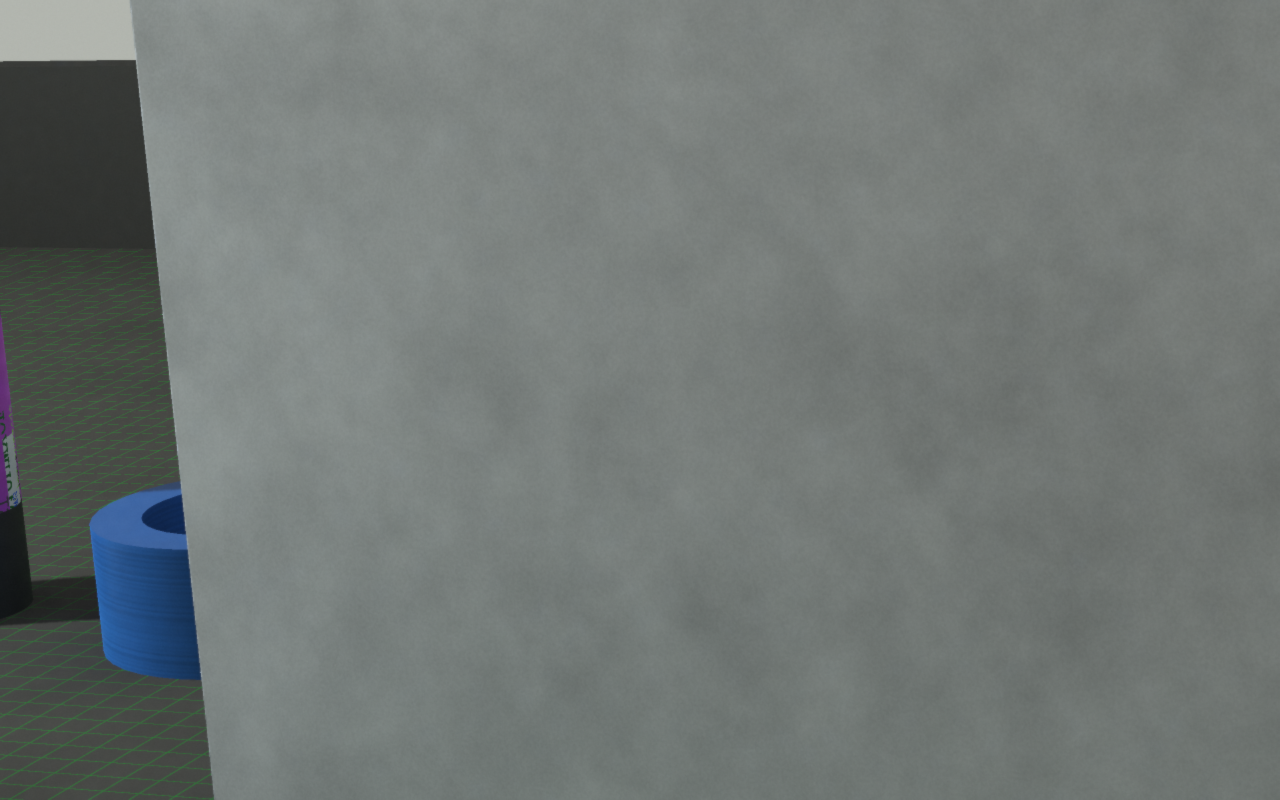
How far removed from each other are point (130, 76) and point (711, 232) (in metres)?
1.24

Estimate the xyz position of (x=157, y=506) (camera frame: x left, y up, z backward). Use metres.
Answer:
(0.178, -0.039, -1.574)

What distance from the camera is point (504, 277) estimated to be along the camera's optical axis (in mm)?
1168

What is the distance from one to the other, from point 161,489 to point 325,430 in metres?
0.39

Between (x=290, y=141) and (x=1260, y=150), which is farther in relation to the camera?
(x=290, y=141)

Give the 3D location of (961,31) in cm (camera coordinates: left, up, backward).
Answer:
(-8.0, 9.2, -106.4)

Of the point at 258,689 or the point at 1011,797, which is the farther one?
the point at 258,689

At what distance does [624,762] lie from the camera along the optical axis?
118.2cm

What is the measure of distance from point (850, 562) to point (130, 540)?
0.47 metres

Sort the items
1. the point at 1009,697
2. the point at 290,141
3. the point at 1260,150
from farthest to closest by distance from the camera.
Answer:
1. the point at 290,141
2. the point at 1009,697
3. the point at 1260,150

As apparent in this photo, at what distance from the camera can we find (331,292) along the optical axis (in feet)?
3.95

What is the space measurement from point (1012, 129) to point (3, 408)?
0.65m

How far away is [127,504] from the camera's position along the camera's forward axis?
1.58 meters

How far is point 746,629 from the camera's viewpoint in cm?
114.7

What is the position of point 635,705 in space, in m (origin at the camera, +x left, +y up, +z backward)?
(0.001, -0.084, -1.175)

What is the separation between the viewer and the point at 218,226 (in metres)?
1.23

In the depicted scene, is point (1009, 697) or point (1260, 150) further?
point (1009, 697)

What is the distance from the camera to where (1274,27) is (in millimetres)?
1013

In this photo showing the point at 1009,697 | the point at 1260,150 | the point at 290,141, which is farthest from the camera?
the point at 290,141

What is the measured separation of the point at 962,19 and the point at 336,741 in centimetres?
31.4

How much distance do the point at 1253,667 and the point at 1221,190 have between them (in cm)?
12.0

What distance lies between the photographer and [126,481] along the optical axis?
5.960 feet

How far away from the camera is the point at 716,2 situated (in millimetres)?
1106
